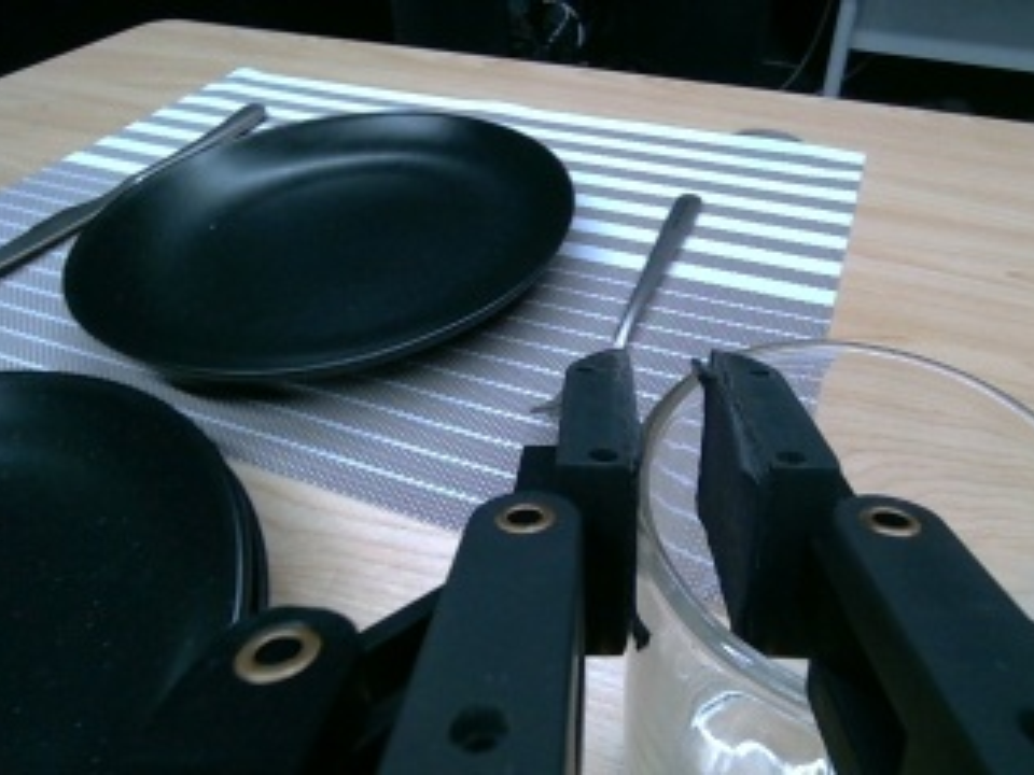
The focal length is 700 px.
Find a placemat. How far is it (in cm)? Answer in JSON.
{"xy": [402, 434], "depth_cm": 24.6}
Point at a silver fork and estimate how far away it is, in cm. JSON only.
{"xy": [680, 221], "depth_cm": 33.6}
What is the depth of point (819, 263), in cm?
31.7
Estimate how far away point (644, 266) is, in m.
0.318
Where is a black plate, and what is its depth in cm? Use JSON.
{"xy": [347, 234], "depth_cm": 32.7}
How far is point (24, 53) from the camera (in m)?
1.109
